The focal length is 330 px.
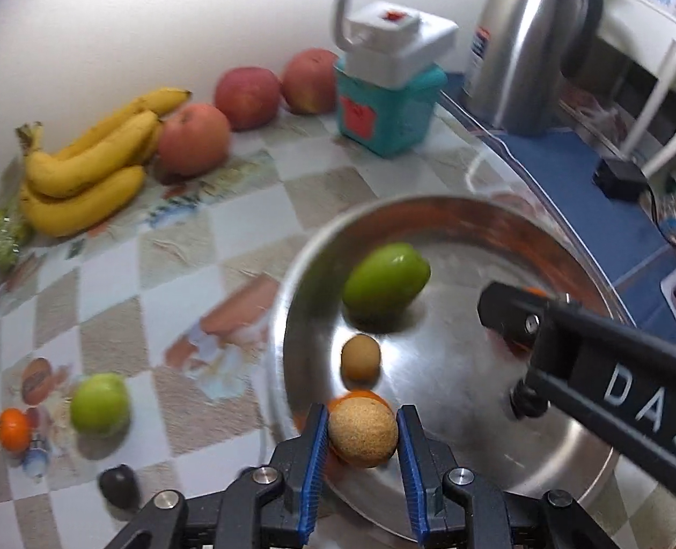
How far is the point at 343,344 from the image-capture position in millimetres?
198

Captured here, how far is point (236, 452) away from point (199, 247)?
0.502 ft

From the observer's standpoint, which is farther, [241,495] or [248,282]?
[248,282]

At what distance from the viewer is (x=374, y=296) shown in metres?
0.18

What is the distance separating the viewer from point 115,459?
0.514 feet

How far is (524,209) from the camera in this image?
266 millimetres

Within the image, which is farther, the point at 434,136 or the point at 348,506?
the point at 434,136

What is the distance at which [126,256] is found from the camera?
9.42 inches

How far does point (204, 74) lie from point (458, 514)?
45.2 cm

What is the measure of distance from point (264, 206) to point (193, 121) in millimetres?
109

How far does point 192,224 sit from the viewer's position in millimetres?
255

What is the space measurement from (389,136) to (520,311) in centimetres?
23.0

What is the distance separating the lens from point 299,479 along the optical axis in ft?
0.23

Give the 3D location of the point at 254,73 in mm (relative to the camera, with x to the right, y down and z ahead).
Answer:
(-91, -219, 299)

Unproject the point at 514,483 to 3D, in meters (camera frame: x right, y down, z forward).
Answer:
(0.107, 0.122, 0.148)

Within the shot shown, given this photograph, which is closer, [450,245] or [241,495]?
[241,495]

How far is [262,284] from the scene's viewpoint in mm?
224

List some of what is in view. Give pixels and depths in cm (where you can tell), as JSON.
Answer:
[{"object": "steel bowl", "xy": [540, 464], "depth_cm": 15.2}, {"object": "dark fruit", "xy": [120, 485], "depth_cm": 13.2}, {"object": "orange", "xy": [364, 394]}, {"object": "green fruit", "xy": [386, 283], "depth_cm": 17.8}, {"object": "small brown fruit", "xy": [361, 359], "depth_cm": 17.4}, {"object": "small round tan fruit", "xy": [362, 434]}]
